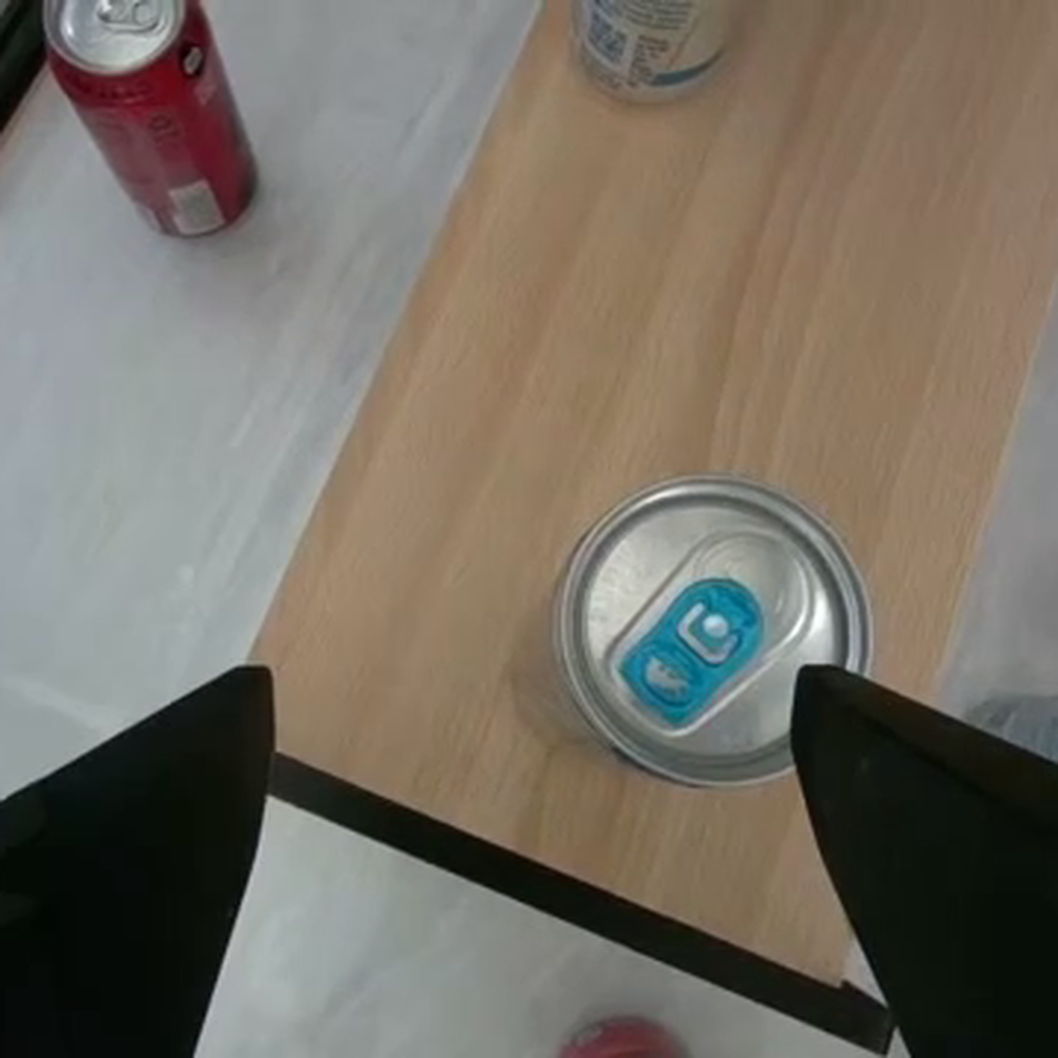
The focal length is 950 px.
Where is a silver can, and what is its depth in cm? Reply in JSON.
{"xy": [712, 592], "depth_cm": 15.7}
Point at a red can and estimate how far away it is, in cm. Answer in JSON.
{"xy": [139, 72], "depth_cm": 35.7}
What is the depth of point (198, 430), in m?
0.45
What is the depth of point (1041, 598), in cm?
43.3
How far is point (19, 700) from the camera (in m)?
0.43
